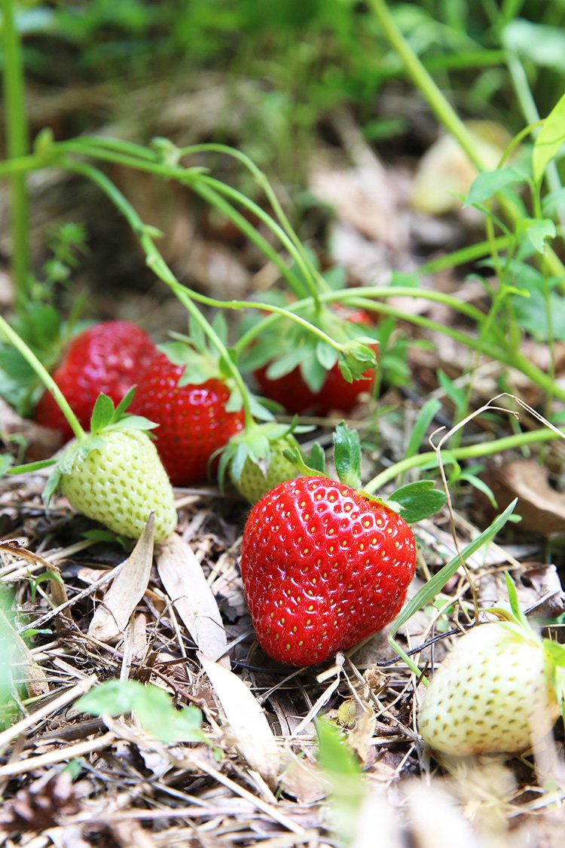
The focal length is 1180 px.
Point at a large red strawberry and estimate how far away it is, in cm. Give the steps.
Location: (328, 558)
Opposite edges: (273, 657), (358, 435)
Apparent size = sqrt((358 - 273)^2 + (657 - 435)^2) = 238 px
Physical size ≈ 4.3 cm
Depth = focal length * physical size / apparent size = 1180 * 4.3 / 238 = 21.3 cm
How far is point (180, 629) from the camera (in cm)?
22.3
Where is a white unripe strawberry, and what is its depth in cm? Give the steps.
Location: (116, 474)
Opposite edges: (93, 411), (157, 542)
Apparent size = sqrt((157 - 93)^2 + (542 - 411)^2) = 146 px
Physical size ≈ 2.8 cm
Depth = focal length * physical size / apparent size = 1180 * 2.8 / 146 = 22.6 cm
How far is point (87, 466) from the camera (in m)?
0.23
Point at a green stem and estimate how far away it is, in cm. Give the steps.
Location: (164, 270)
Opposite edges: (86, 163), (251, 423)
Apparent size = sqrt((251 - 86)^2 + (423 - 163)^2) = 308 px
Physical size ≈ 6.7 cm
Depth = focal length * physical size / apparent size = 1180 * 6.7 / 308 = 25.7 cm
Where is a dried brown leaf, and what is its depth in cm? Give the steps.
Location: (245, 720)
Opposite edges: (200, 653), (274, 785)
Apparent size = sqrt((274 - 200)^2 + (785 - 653)^2) = 151 px
Physical size ≈ 2.6 cm
Depth = focal length * physical size / apparent size = 1180 * 2.6 / 151 = 20.3 cm
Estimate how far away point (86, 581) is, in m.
0.23
